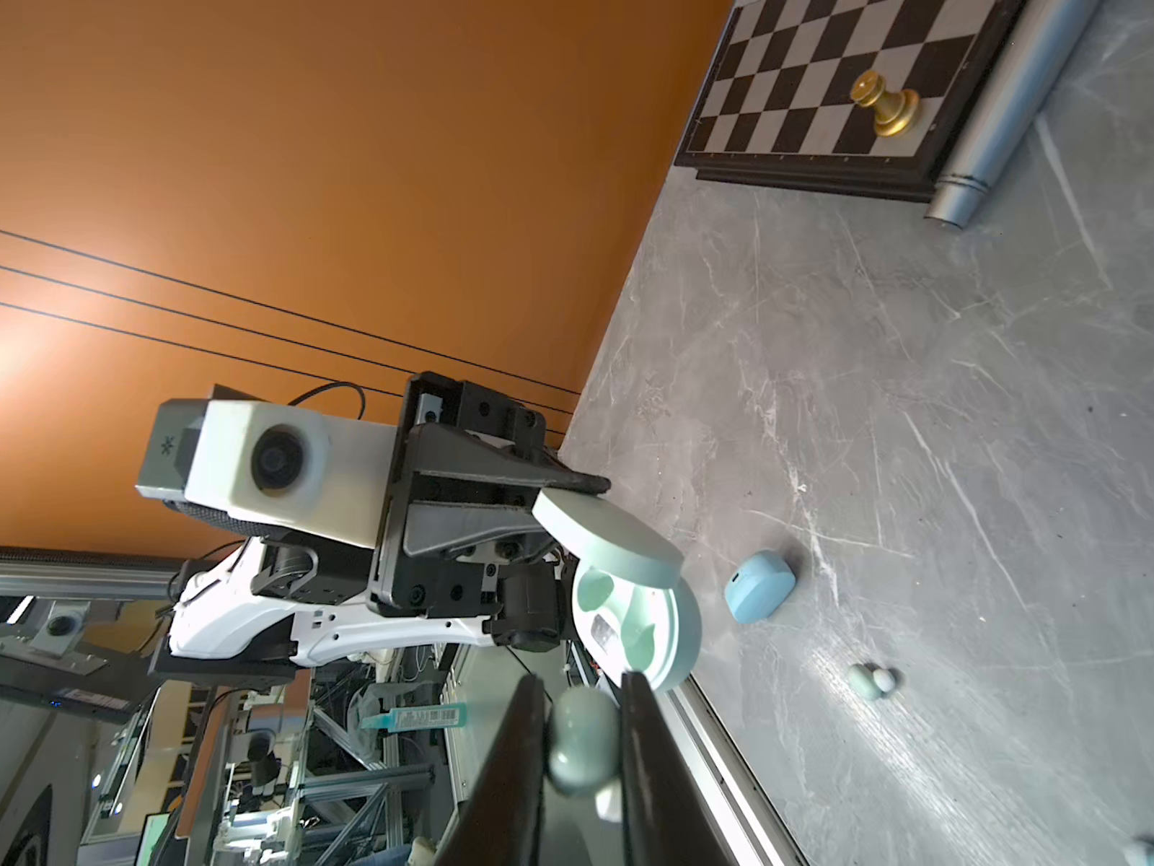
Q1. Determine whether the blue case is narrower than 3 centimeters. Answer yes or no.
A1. no

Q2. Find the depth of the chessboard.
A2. 43.8 centimeters

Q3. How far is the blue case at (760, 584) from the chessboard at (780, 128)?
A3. 37.3 centimeters

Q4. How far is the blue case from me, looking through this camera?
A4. 36.6 centimeters

